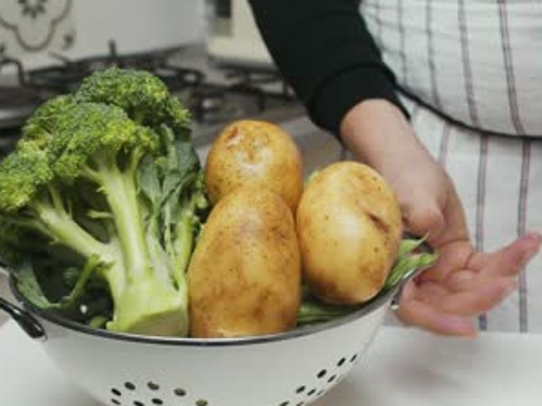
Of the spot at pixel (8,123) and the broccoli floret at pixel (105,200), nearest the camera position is the broccoli floret at pixel (105,200).
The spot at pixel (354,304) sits 910 mm from the camera.
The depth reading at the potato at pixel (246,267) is 872 mm.
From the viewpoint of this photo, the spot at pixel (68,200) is 922 mm away.
